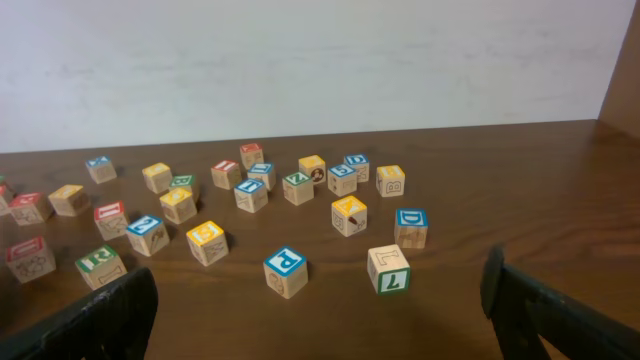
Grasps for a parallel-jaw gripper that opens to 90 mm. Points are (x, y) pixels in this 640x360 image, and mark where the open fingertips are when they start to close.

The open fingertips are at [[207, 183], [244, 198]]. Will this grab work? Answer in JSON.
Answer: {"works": false, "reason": "finger_hits_object"}

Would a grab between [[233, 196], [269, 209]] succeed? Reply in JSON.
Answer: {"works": true}

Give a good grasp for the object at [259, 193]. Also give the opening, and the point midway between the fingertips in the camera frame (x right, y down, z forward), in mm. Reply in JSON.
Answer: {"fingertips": [[231, 194], [276, 209]], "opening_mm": 77, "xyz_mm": [-84, 30, 427]}

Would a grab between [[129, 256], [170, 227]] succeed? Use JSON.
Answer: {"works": true}

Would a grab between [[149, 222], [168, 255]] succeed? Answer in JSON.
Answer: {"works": true}

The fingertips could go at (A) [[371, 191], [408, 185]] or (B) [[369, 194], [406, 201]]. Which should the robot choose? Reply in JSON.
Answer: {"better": "A", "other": "slips"}

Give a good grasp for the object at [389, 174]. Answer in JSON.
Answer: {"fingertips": [[370, 188], [407, 184]]}

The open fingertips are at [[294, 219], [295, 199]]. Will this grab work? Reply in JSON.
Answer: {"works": false, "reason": "finger_hits_object"}

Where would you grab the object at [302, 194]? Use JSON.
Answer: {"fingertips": [[277, 195], [320, 191]]}

